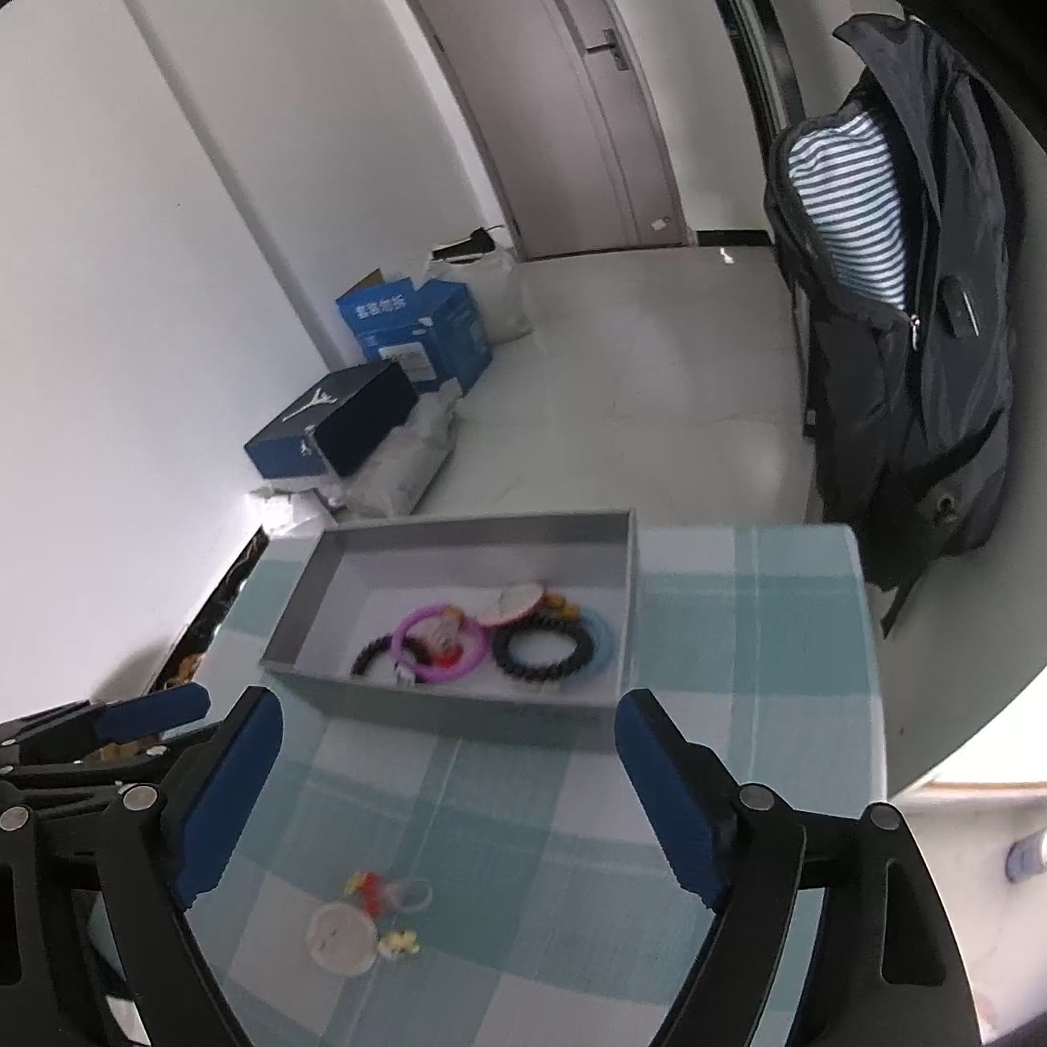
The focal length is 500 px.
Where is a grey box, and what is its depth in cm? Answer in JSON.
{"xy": [372, 572], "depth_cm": 31.3}
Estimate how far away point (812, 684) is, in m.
0.184
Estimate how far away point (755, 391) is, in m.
0.951
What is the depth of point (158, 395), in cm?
87.9
